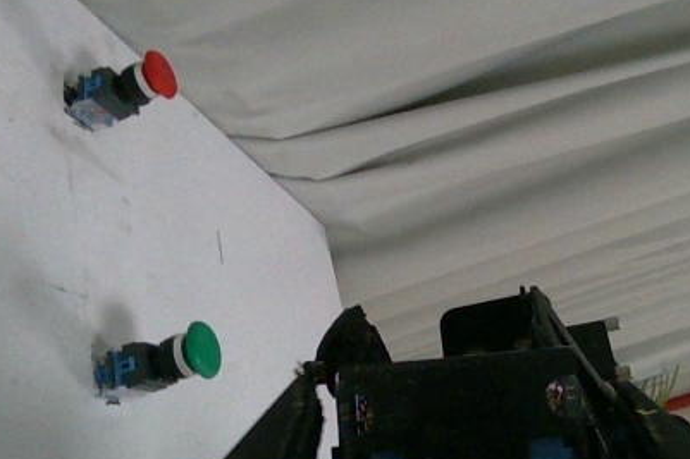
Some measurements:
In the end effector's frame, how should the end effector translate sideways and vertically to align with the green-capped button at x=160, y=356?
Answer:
Go 15.8 cm to the left and 21.8 cm down.
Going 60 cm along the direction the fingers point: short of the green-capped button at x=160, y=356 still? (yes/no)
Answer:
no
